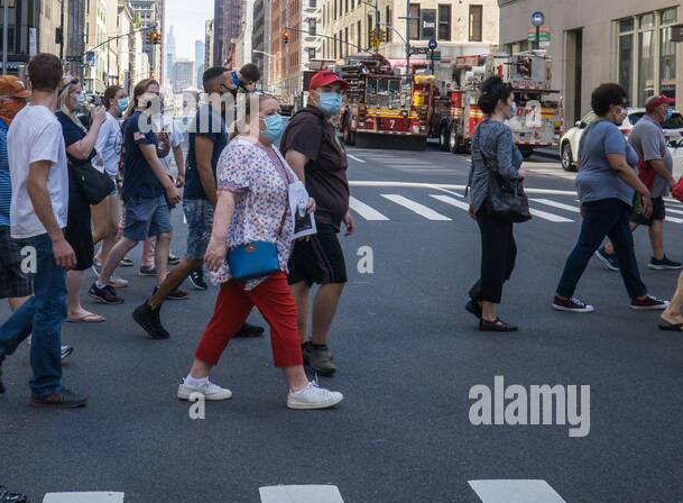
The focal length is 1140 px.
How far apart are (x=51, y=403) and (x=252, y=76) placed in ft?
10.8

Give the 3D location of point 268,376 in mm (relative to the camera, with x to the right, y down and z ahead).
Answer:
(-491, 829, 7639)

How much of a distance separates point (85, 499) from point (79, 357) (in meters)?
3.02

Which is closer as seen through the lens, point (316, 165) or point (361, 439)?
point (361, 439)

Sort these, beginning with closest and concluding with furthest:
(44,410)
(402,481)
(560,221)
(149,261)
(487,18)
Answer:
(402,481) < (44,410) < (149,261) < (560,221) < (487,18)

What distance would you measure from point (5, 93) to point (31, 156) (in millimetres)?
1047

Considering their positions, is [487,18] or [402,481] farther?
[487,18]

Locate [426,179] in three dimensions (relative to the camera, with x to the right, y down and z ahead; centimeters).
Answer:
(200, -174, 2746)

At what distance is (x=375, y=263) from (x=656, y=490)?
25.4 ft

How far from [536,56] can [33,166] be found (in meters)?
37.0

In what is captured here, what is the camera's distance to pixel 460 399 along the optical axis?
718 centimetres

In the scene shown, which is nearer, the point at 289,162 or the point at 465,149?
the point at 289,162

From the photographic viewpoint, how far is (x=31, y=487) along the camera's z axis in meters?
5.18

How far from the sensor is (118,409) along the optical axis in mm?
6631

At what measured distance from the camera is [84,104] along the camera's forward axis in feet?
78.7

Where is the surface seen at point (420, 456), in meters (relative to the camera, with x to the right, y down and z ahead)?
(0.39, 1.03, 5.96)

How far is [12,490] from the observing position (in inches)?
203

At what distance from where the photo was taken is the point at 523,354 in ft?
27.9

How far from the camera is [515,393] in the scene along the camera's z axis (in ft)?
23.5

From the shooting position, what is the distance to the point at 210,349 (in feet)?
22.3

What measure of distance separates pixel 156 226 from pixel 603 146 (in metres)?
4.06

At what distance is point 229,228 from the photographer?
21.6 feet

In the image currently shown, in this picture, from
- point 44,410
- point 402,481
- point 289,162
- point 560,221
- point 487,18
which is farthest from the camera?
point 487,18
